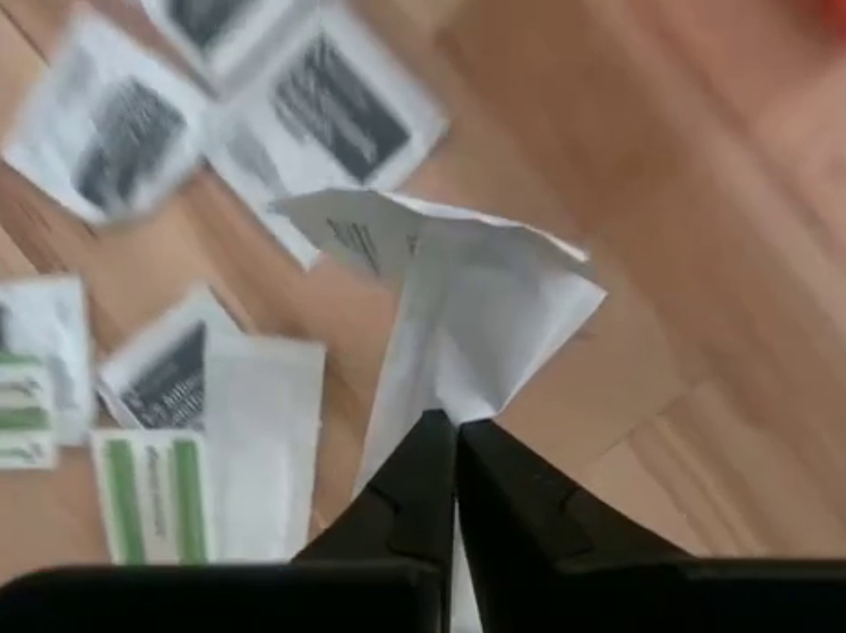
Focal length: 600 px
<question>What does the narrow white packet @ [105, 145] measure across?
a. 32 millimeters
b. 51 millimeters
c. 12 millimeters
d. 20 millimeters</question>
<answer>b</answer>
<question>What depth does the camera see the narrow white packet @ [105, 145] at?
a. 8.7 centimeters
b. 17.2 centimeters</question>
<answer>b</answer>
